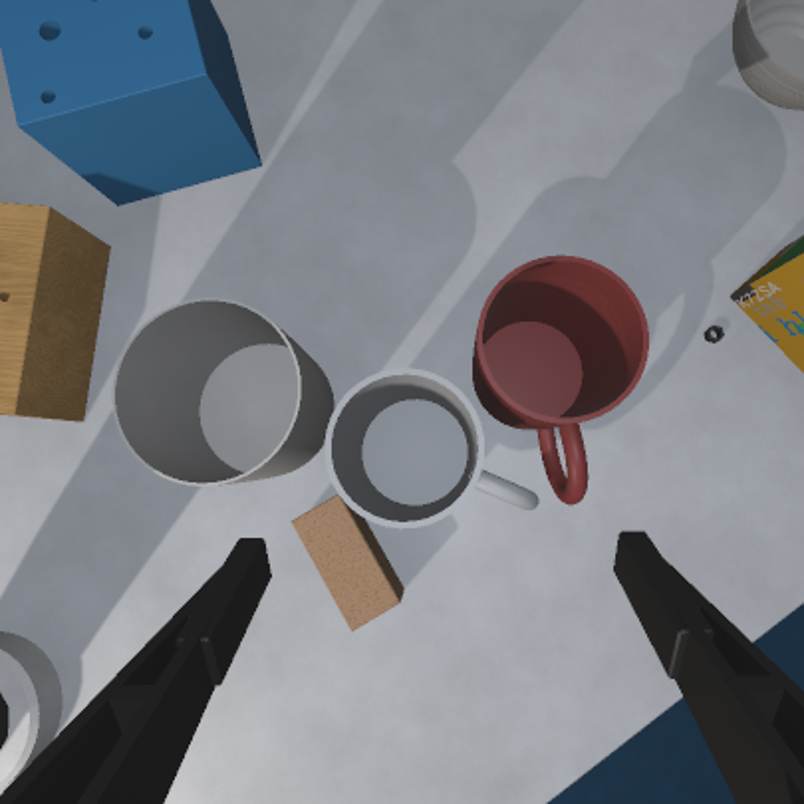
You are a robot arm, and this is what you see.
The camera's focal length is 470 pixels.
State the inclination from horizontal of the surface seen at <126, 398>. About 89°
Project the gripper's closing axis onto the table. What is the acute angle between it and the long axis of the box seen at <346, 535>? About 61°
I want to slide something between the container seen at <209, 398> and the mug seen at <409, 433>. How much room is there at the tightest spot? About 0.7in
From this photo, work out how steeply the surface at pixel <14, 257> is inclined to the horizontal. About 0°
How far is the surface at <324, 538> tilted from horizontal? About 0°
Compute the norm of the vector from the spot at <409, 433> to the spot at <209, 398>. About 5.2in
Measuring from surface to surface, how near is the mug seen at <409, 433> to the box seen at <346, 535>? About 0.5in
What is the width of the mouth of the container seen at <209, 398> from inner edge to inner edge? About 3.5in
